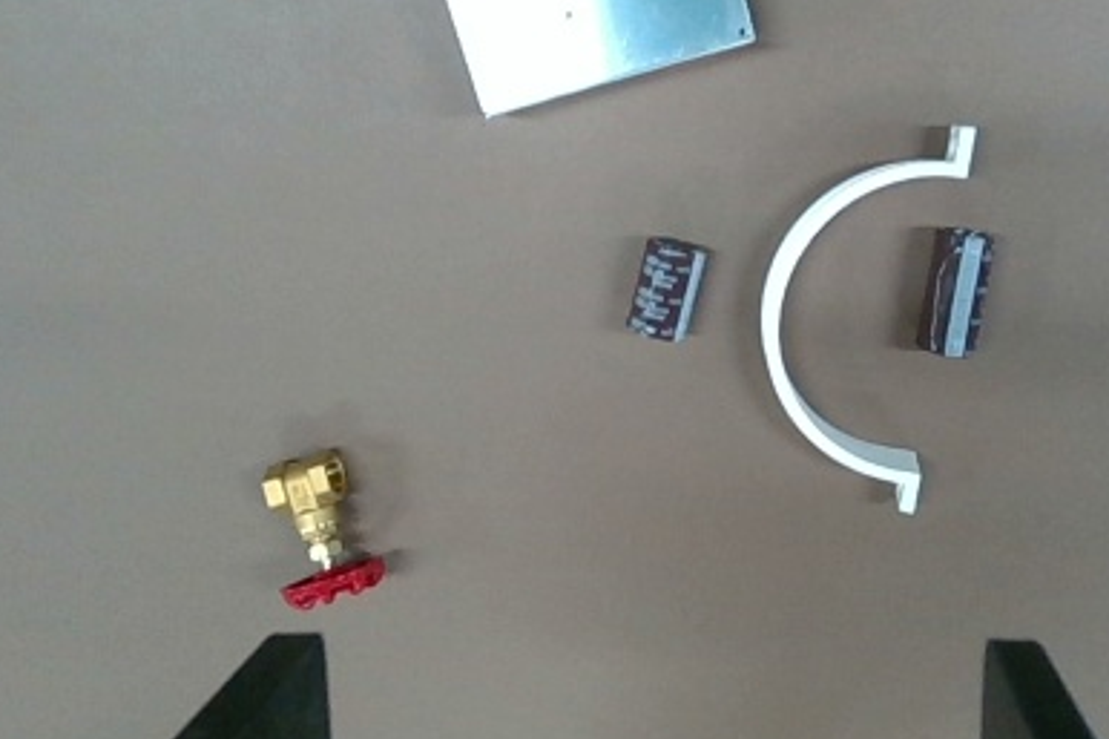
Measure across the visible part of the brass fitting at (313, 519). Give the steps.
True size ≈ 6.0 cm
Endpoints: (298, 457), (326, 569)
Size in pixels = sqrt((326 - 298)^2 + (569 - 457)^2) = 115 px
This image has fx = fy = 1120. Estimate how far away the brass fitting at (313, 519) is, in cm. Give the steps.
Distance = focal length * true size / size in pixels = 1120 * 6.0 / 115 = 58.4 cm
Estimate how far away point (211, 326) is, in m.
0.57
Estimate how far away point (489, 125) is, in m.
0.55
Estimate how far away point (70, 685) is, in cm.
60.6
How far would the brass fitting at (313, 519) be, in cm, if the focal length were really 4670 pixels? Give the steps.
Distance = focal length * true size / size in pixels = 4670 * 6.0 / 115 = 243.7 cm
